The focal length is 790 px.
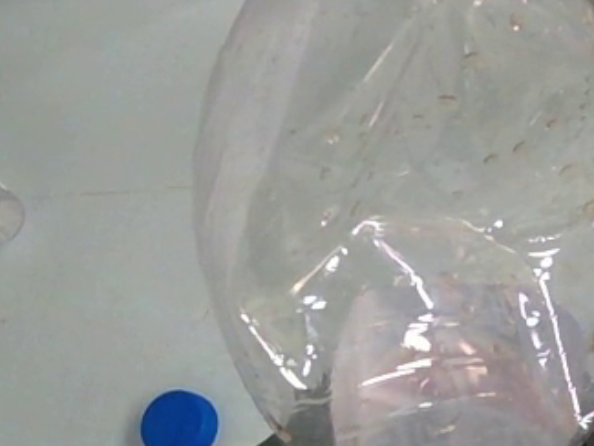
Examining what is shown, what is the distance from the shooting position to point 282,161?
0.09 metres

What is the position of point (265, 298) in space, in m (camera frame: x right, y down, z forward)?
(-0.003, 0.008, 0.087)

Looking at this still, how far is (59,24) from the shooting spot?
483 mm

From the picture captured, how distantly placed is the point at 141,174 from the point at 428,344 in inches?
13.76

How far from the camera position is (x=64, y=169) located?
438 millimetres

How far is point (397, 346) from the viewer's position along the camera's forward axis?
3.32 inches

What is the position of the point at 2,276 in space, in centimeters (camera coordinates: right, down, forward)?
(-13.8, 2.8, 42.0)

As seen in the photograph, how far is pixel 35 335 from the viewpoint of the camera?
400 millimetres

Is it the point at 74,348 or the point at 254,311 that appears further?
the point at 74,348

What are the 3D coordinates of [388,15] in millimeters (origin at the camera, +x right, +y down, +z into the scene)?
(10, -22, 87)

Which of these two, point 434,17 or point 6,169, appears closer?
point 434,17

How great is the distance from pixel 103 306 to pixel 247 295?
32.0 cm

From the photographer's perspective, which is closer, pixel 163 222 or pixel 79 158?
pixel 163 222

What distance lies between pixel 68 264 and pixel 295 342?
34.3 cm

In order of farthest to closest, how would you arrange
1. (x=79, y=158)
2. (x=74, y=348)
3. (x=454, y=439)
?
(x=79, y=158), (x=74, y=348), (x=454, y=439)

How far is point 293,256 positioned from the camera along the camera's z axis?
3.43 inches

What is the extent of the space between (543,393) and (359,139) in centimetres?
3.6

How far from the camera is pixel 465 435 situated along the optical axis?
0.08 meters

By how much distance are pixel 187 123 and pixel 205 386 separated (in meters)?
0.14

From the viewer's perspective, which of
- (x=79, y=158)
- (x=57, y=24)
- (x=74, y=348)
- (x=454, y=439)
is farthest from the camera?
(x=57, y=24)

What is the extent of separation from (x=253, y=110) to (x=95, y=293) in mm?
322

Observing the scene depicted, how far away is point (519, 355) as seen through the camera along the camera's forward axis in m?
0.09

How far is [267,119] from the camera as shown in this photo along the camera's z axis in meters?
0.09
